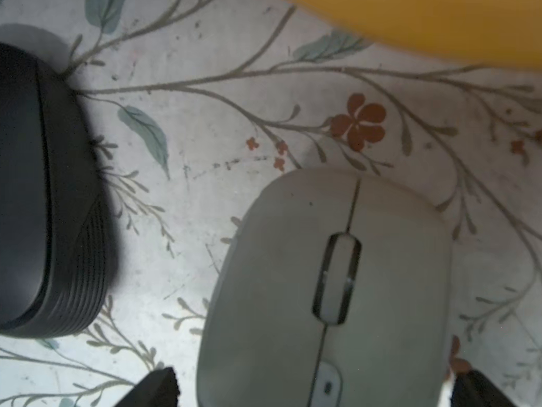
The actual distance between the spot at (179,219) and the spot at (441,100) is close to 0.093 meters.
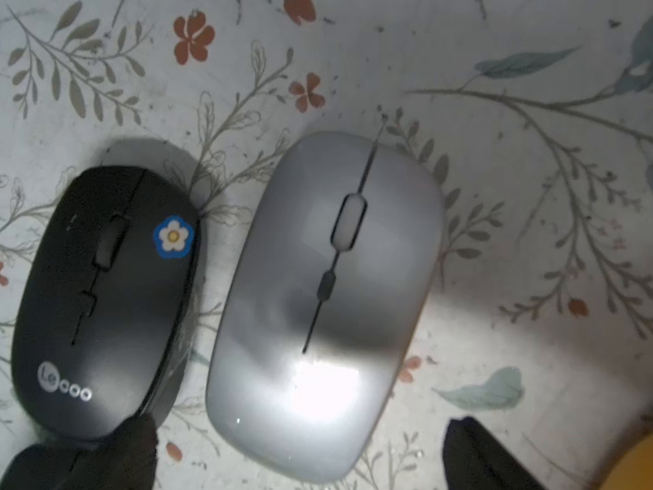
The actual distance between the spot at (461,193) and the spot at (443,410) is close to 0.071 meters.
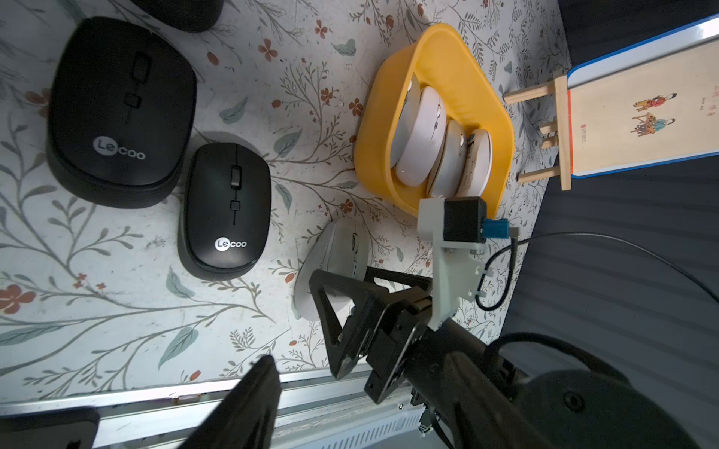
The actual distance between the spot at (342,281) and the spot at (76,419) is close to 0.188 meters.
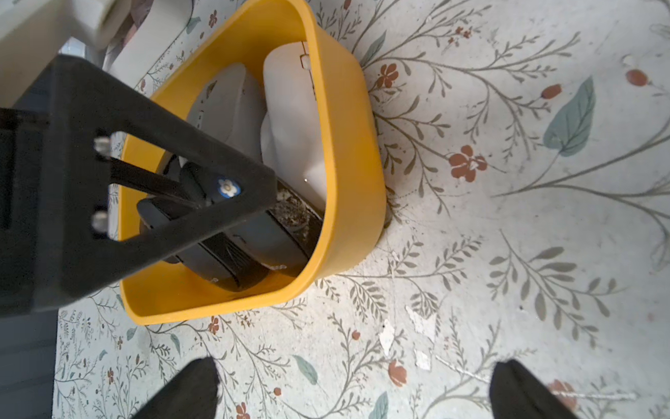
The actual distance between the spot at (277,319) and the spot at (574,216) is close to 0.210 meters.
